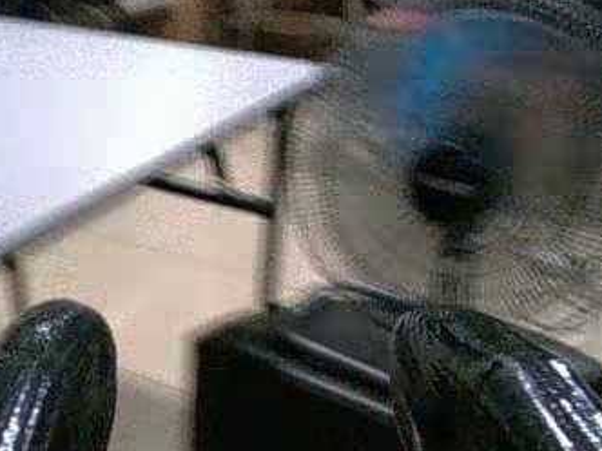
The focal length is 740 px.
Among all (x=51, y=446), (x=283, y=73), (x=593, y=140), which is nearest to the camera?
(x=51, y=446)

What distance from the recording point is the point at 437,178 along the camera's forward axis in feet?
2.83

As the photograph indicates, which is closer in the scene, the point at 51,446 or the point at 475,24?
the point at 51,446

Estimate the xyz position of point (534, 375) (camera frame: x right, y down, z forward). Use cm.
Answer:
(2.3, 1.5, 7.8)

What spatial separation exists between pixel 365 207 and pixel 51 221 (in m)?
0.49

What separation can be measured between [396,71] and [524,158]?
0.559 feet

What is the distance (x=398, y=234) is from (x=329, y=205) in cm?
9.5

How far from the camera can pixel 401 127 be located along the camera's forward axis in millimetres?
873

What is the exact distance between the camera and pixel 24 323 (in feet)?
0.28

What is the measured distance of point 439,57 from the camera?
0.85m

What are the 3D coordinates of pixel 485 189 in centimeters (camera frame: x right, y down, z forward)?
(19.8, -3.8, 84.7)

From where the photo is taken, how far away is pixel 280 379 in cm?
94.9

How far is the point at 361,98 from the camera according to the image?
2.921ft

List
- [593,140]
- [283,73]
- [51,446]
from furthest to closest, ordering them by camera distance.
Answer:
[283,73], [593,140], [51,446]

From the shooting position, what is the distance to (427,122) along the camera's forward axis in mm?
861

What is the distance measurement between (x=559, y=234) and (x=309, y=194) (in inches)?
11.75

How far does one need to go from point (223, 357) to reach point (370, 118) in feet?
1.22

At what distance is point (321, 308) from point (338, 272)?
82mm

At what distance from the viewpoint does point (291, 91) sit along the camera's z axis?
881mm

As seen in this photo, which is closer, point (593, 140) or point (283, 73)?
point (593, 140)

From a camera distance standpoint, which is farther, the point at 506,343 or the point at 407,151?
the point at 407,151

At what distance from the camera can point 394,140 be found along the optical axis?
2.891ft

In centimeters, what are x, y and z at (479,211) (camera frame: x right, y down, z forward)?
(19.4, -1.4, 85.7)
